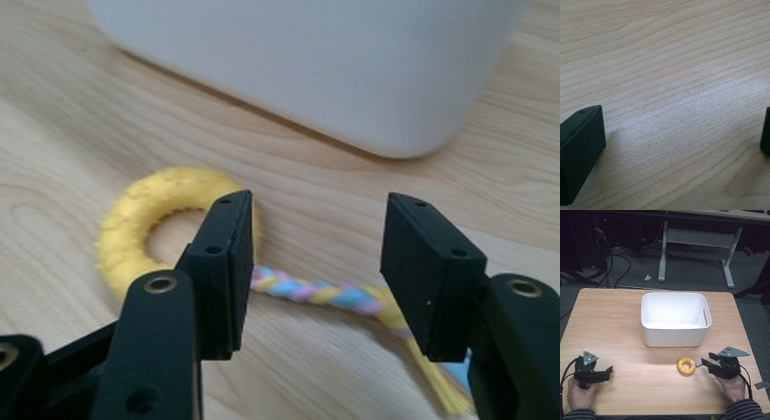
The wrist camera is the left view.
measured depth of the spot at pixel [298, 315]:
153 millimeters
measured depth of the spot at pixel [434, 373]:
129 millimeters
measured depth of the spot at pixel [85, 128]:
223 millimeters
